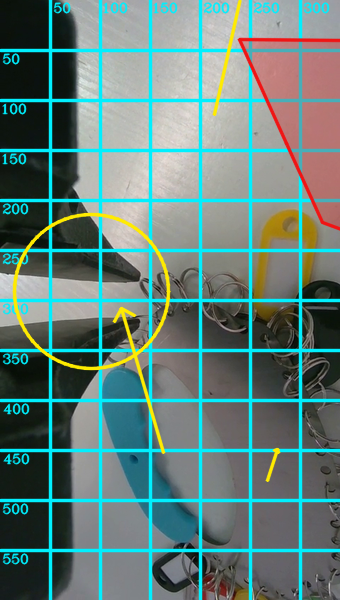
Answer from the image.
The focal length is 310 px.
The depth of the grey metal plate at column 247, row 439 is 6.1 inches.
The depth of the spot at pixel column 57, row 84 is 1.3 inches.
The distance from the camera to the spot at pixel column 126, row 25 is 5.4 inches.
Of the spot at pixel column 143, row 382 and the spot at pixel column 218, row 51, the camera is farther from the spot at pixel column 143, row 382.
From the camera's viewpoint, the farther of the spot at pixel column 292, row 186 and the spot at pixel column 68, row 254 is the spot at pixel column 292, row 186.
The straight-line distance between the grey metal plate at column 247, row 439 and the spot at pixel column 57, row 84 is 6.4 inches.
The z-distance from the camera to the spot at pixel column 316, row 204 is 4.9 inches.
